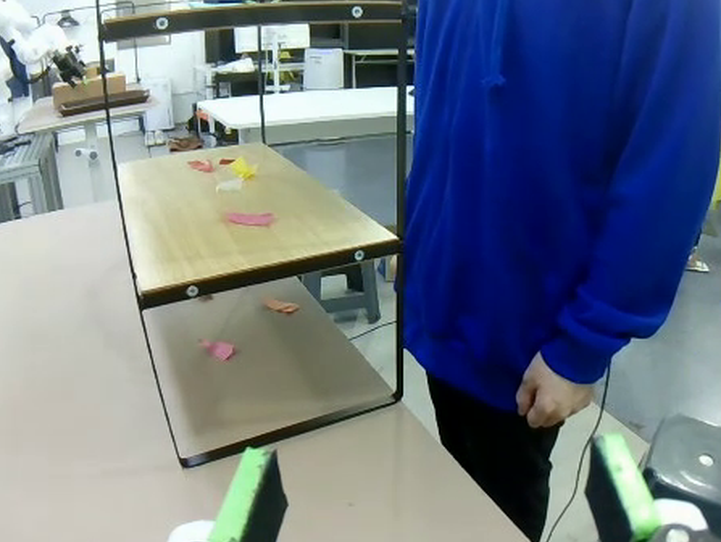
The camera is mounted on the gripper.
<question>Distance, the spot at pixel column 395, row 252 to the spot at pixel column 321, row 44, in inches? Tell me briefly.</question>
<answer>roughly 236.1 inches</answer>
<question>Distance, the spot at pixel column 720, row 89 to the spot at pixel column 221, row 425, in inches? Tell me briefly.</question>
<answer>roughly 21.1 inches</answer>
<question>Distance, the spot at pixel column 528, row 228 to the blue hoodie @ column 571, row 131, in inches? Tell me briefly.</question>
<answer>roughly 4.4 inches</answer>
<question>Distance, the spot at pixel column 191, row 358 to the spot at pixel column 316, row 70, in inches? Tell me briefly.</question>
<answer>roughly 218.8 inches</answer>
